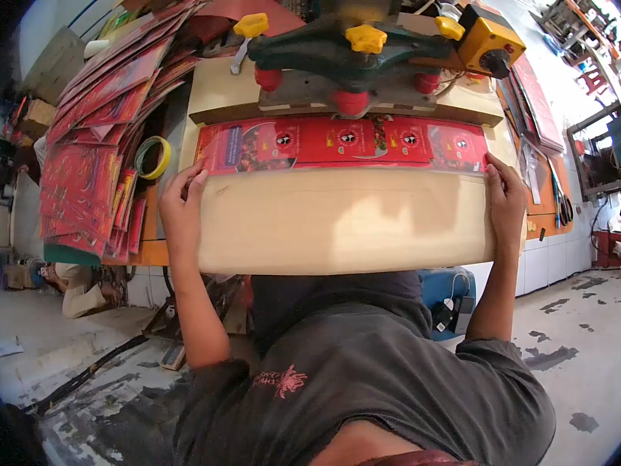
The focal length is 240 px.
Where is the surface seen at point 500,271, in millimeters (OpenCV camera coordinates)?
(337, 73, 323)

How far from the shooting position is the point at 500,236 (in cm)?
31.2

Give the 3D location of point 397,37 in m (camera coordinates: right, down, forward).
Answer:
(0.094, -0.220, 0.187)

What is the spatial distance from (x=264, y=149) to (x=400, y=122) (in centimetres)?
23.9

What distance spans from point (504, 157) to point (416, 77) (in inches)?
10.94

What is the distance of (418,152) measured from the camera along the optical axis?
0.354 metres

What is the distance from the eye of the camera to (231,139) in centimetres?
38.1

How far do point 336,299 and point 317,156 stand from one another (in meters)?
0.296

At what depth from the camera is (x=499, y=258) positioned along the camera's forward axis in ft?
1.064

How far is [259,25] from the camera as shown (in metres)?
0.167

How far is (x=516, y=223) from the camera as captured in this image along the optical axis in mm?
291

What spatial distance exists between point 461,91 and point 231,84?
1.542ft

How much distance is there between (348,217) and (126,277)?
5.495 feet

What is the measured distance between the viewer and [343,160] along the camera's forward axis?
1.185 feet

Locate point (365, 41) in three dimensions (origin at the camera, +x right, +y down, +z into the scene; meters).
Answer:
(0.045, -0.166, 0.154)

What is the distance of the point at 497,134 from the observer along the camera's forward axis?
1.149ft

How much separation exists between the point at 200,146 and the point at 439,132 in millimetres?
436

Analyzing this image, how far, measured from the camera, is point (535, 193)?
333 mm
